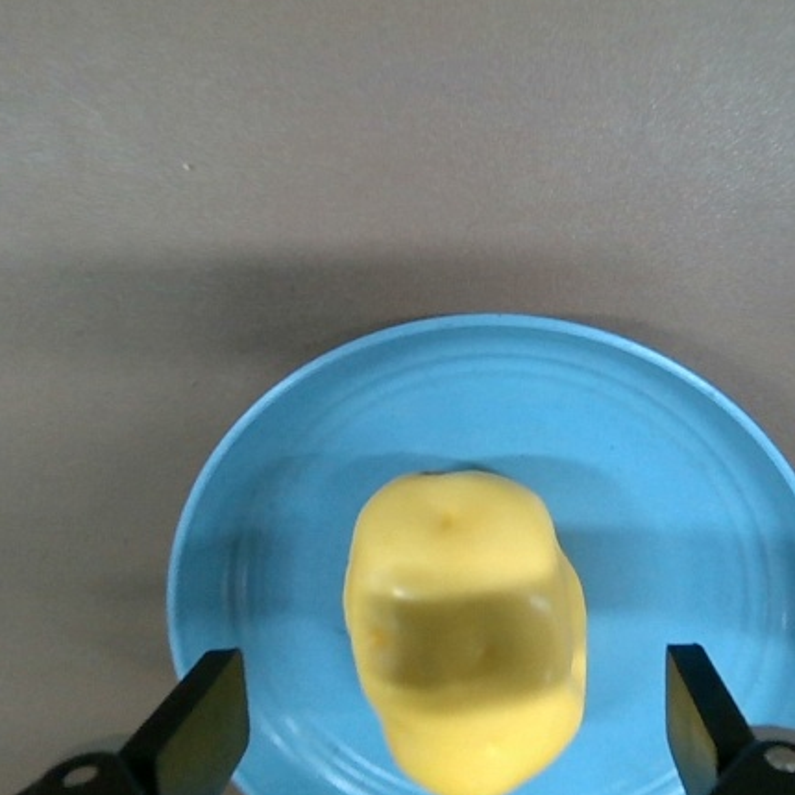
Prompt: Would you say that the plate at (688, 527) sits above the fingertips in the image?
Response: Yes

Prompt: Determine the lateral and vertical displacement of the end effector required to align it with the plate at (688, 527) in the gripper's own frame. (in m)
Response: 0.065 metres right, 0.021 metres up

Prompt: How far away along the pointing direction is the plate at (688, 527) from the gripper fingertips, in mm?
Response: About 47 millimetres

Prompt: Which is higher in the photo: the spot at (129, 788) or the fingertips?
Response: The fingertips

